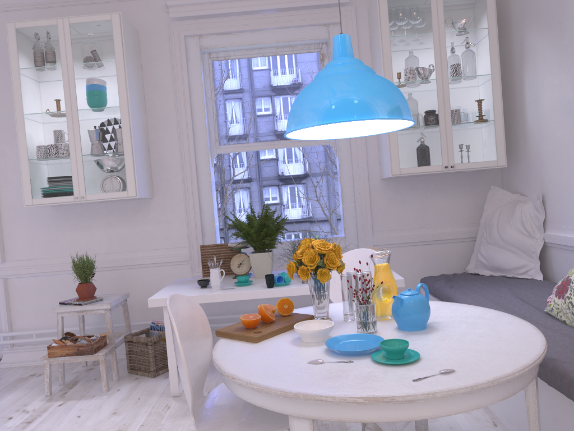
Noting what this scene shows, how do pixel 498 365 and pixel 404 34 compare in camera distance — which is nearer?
pixel 498 365

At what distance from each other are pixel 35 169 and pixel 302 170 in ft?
13.9

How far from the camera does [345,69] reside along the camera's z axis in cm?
201

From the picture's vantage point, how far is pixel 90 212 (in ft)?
12.9

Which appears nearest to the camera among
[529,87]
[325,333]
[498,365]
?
[498,365]

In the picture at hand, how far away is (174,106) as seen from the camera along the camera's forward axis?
3900 mm

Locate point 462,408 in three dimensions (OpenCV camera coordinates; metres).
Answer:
(0.45, 0.50, 1.28)

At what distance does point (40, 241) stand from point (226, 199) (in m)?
1.87

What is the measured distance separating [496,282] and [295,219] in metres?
4.21

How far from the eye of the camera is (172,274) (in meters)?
3.94

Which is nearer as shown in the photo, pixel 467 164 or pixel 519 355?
pixel 519 355

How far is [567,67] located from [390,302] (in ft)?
6.32

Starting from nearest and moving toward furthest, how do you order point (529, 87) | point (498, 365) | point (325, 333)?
point (498, 365)
point (325, 333)
point (529, 87)

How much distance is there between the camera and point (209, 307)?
156 inches

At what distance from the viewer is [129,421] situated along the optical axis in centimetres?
271

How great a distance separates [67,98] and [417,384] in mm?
3176

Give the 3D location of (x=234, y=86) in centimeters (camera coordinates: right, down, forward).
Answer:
(-43, -104, 404)

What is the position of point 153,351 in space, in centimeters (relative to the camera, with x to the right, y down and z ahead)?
(-91, 93, 340)

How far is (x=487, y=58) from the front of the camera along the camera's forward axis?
3.47 meters

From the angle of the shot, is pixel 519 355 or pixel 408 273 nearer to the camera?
pixel 519 355

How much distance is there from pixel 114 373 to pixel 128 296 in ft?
1.92

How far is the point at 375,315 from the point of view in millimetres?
1804

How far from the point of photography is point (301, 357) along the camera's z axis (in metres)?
1.60
